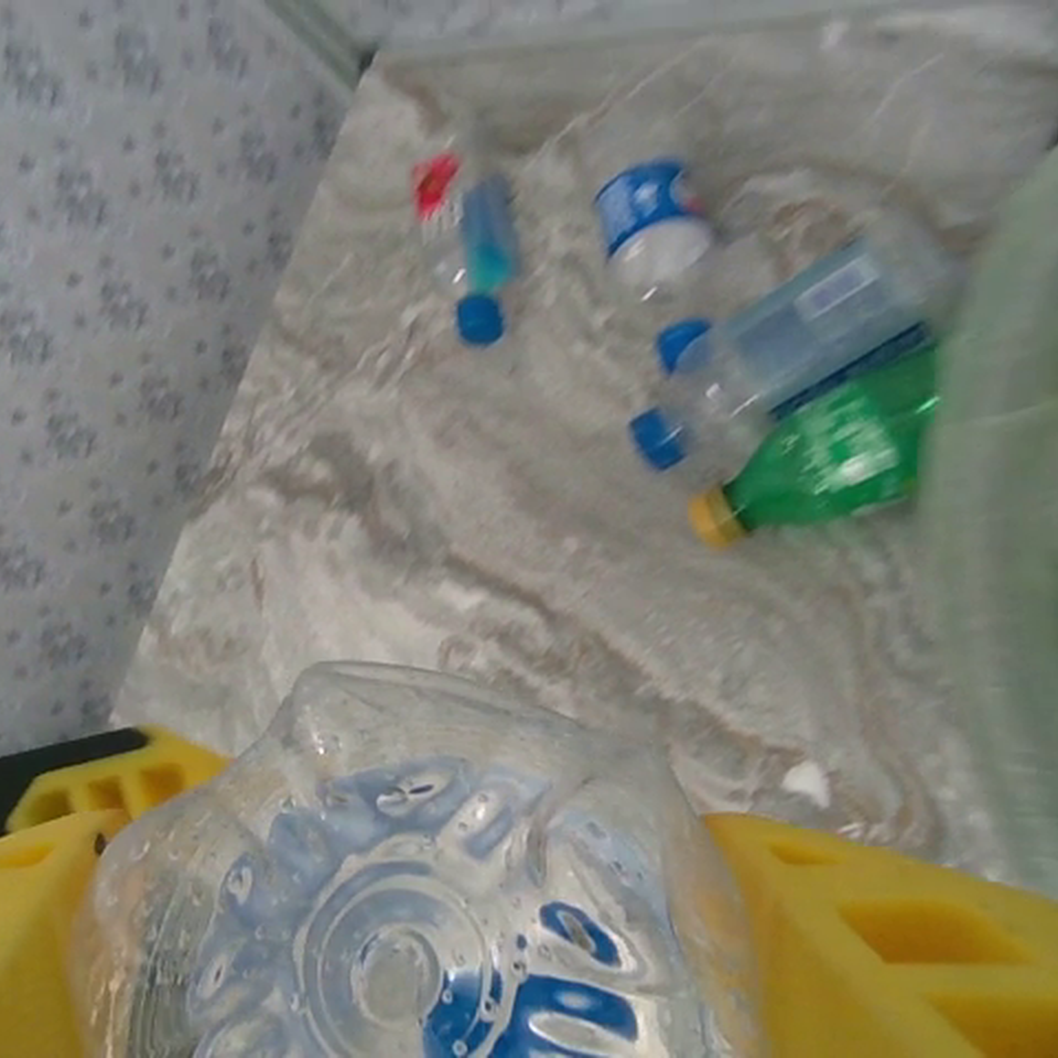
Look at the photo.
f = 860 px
Question: Look at the blue-labelled bottle at <461, 192>. Is the green bottle at <843, 452> farther from the camera than that, or closer?
Options: closer | farther
Answer: closer

Question: To get to the green bottle at <843, 452> in this view, which way must the blue-labelled bottle at <461, 192> slide, left or right?
Options: right | left
Answer: right

Question: width of the blue-labelled bottle at <461, 192> more than 9.5 cm?
Options: No | Yes
Answer: No

Question: Which way does the green bottle at <843, 452> have to go in the picture to reach the blue-labelled bottle at <461, 192>? Up or down?
Options: up | down
Answer: up

